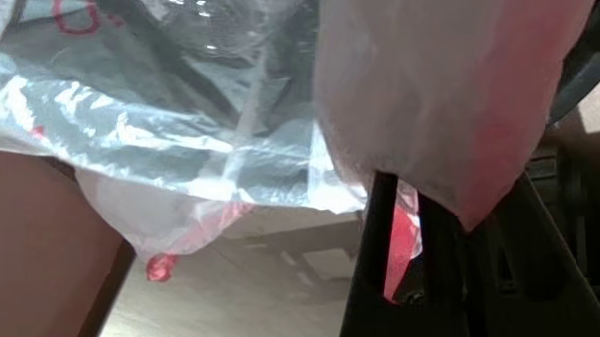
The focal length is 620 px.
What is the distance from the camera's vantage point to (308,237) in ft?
2.667

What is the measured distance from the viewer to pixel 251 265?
2.978 feet

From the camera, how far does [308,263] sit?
86.9 cm

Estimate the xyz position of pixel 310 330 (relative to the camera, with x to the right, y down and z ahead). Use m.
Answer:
(0.021, 0.266, 1.044)

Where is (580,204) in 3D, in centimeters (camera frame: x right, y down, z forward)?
(23.9, 3.2, 50.1)

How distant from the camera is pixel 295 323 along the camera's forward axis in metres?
1.031

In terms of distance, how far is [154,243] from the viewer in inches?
22.03

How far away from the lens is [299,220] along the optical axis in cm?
79.5

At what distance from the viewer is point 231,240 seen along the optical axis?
86.5cm

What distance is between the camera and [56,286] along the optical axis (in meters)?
0.711

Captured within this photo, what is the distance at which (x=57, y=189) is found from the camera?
72.5 cm

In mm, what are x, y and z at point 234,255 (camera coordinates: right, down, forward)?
(-87, 121, 897)
